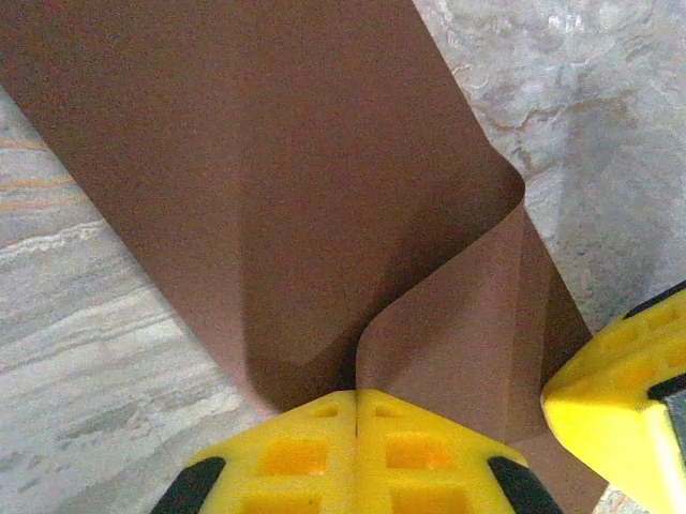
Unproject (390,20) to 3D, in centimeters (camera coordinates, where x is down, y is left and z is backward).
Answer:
(-6.2, -1.1, -10.8)

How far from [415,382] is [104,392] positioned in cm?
6.8

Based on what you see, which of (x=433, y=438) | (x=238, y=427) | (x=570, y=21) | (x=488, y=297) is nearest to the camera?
(x=433, y=438)

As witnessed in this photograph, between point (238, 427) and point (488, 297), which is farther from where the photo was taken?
point (488, 297)

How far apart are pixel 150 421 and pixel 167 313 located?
0.073ft

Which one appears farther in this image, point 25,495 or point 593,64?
point 593,64

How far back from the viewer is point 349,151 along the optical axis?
0.101 m

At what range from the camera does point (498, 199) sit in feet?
0.386

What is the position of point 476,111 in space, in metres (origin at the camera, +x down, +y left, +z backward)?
(-0.042, -0.037, -0.121)

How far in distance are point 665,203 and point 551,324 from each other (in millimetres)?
74

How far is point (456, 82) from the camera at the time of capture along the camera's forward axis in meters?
0.116

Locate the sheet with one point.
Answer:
(267, 161)

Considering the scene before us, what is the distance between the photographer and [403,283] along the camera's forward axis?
0.105m

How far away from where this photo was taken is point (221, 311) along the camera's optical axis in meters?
0.089

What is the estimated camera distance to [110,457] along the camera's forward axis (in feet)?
0.270

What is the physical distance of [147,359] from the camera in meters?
0.085

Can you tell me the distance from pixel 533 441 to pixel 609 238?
2.84 inches

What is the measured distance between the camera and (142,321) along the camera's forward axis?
85 millimetres
